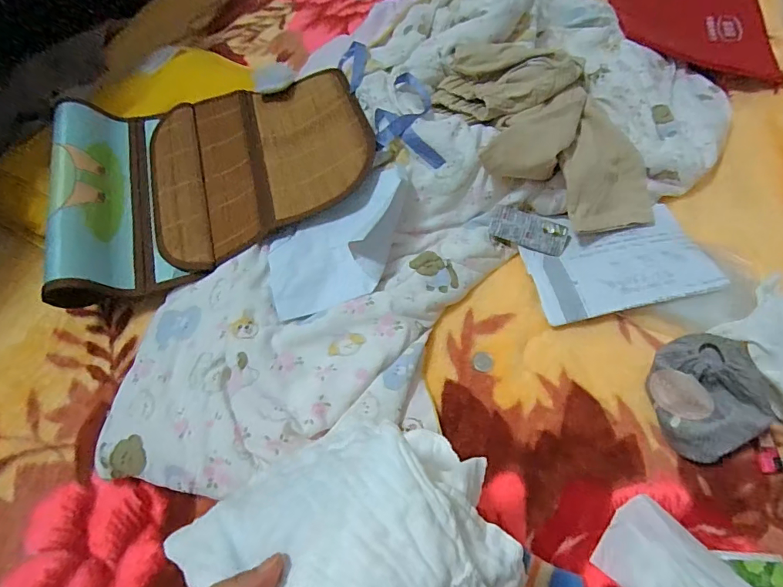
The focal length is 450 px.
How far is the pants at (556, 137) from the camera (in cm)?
59.9
